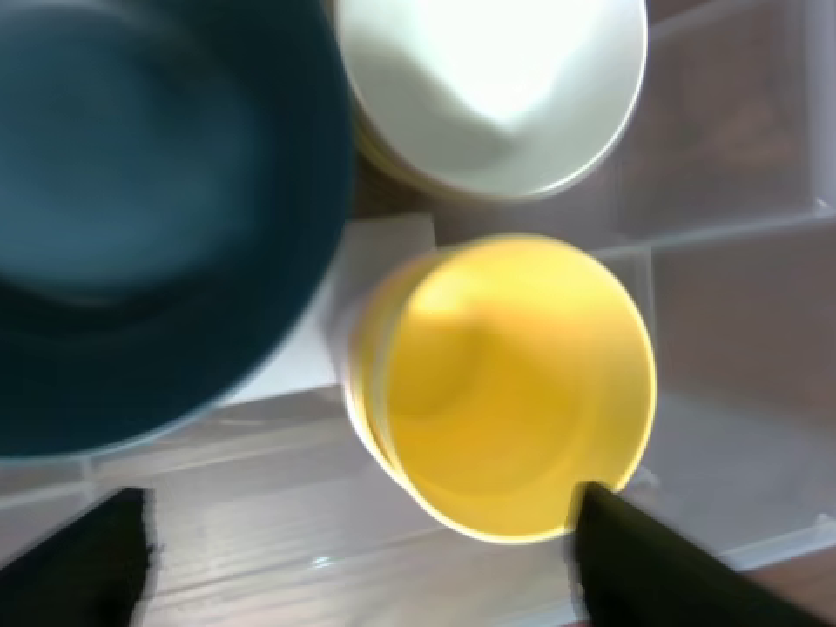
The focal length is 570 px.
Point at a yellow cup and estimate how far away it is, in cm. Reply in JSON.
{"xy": [502, 373], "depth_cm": 21.3}
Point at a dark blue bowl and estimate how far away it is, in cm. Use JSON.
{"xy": [72, 159], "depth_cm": 20.0}
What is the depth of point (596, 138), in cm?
21.3
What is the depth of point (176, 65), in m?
0.202
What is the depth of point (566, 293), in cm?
17.0
